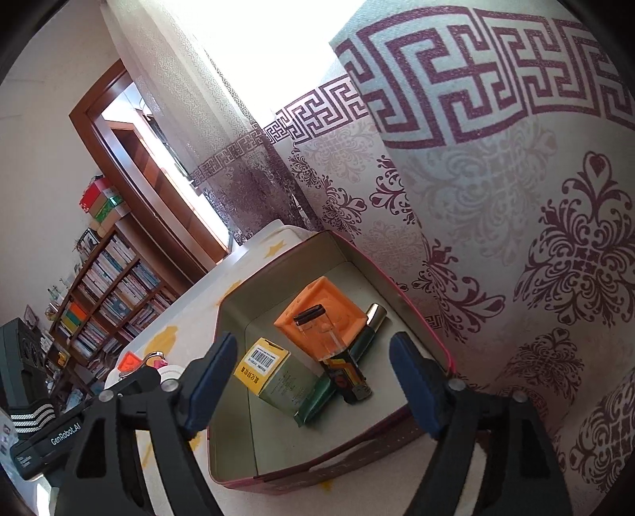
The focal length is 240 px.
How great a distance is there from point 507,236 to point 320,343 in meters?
0.136

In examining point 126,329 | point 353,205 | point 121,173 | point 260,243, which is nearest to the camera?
point 353,205

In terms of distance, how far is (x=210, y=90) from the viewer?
47.9cm

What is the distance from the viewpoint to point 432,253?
0.119 meters

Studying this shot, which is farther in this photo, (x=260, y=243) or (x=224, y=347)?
(x=260, y=243)

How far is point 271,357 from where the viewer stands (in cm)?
18.5

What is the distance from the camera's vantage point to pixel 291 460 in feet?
0.506

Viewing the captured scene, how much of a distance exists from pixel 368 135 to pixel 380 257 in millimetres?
170

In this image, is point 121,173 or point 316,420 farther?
point 121,173

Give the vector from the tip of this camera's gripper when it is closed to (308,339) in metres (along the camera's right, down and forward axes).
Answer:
(-0.004, 0.014, 0.043)

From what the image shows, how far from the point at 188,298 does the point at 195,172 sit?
1.226ft

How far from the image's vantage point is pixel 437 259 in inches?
4.63

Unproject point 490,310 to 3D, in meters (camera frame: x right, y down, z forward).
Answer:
(0.104, 0.023, 0.113)

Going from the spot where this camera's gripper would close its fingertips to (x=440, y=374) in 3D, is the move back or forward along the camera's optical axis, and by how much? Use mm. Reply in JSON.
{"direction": "back", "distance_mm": 54}

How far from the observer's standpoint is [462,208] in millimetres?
82

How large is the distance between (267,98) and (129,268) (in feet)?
5.243

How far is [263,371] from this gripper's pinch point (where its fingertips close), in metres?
0.074

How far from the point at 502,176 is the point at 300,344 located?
0.166 metres

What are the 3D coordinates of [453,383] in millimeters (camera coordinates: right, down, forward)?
(50, 40, 69)

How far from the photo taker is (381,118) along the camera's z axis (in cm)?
8.0

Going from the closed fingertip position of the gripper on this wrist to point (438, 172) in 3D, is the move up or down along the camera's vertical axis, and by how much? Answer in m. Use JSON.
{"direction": "up", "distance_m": 0.074}

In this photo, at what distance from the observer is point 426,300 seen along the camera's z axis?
366 mm

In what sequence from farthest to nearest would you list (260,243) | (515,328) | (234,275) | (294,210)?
(294,210) → (260,243) → (234,275) → (515,328)

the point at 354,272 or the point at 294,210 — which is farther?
the point at 294,210

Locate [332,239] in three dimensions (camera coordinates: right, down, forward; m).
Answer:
(0.025, -0.039, 0.301)

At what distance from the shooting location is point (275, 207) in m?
0.679

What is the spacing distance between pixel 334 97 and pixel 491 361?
27.7cm
